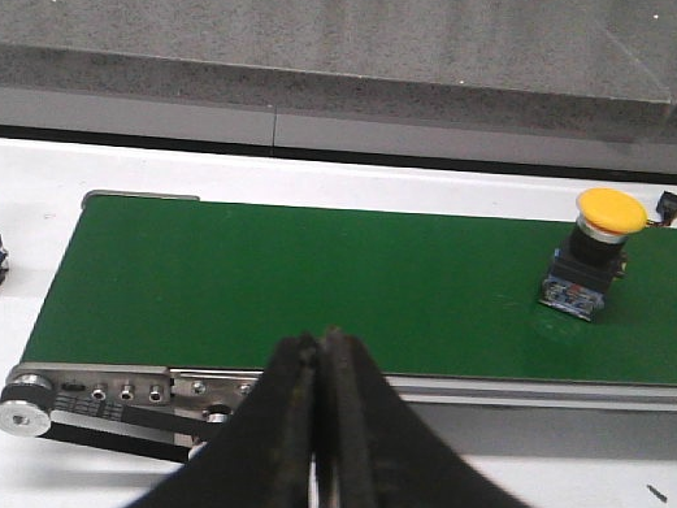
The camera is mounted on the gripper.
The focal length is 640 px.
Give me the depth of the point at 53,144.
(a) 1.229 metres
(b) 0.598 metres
b

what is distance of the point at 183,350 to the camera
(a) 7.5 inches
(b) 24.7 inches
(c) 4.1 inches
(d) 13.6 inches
d

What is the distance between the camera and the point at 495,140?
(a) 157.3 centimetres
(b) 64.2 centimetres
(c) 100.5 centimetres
b

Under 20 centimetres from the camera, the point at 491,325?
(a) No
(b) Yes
a

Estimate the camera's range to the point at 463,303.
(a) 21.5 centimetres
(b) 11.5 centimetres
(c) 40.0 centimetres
c

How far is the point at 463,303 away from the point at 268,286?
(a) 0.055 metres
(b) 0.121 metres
b

